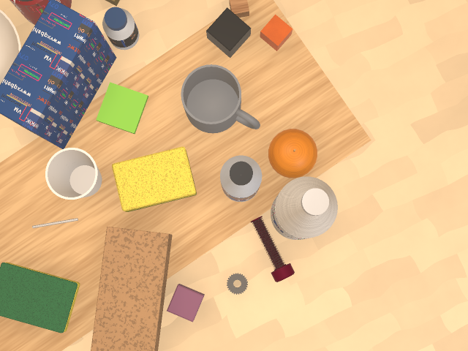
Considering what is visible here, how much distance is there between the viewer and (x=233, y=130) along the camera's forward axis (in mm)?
1270

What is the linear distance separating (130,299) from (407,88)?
50.3 centimetres

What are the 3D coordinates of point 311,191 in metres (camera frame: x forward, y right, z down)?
(0.960, 0.085, 0.018)

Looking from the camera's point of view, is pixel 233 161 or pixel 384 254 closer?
pixel 233 161

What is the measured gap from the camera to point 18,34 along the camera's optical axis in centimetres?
128.4

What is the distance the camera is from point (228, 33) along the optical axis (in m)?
1.237

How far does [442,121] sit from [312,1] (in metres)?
0.260

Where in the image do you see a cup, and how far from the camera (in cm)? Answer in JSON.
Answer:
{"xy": [72, 174], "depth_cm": 126.1}

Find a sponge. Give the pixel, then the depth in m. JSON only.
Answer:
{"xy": [36, 297], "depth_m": 1.224}

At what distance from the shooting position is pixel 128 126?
126.1 centimetres

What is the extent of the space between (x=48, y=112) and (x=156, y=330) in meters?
0.329

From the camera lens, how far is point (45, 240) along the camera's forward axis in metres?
1.256

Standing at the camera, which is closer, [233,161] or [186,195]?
[233,161]

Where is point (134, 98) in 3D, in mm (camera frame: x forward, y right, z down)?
(1265, -145, -112)

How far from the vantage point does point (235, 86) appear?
4.047 feet

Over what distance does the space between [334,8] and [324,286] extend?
40.9 cm

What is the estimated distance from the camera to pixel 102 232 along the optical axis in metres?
1.257

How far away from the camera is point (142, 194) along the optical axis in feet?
4.018
